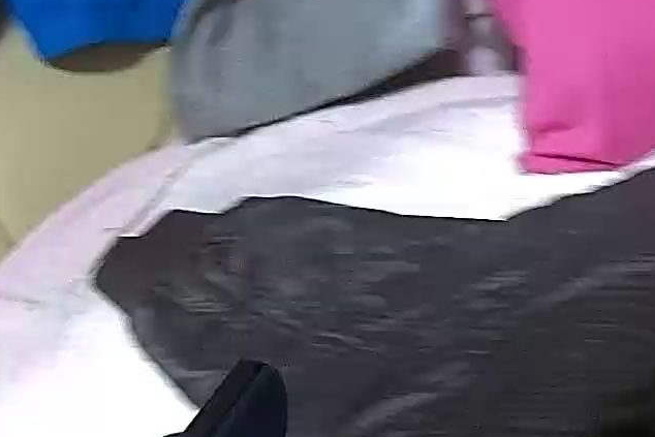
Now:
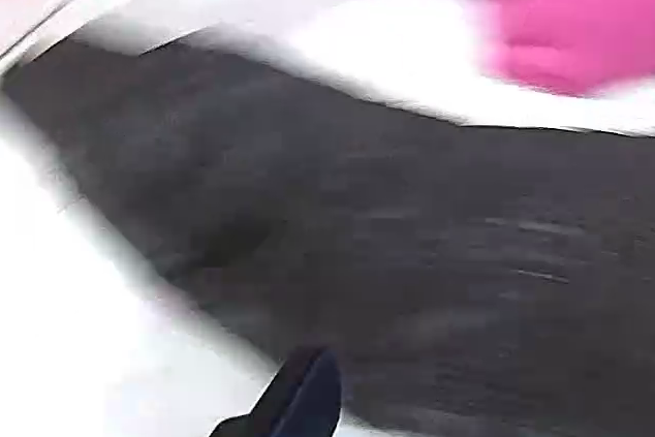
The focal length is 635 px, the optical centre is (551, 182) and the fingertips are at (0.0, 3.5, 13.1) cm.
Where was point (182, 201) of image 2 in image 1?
[229, 342]
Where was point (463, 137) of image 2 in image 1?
[478, 230]
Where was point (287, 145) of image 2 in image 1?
[317, 276]
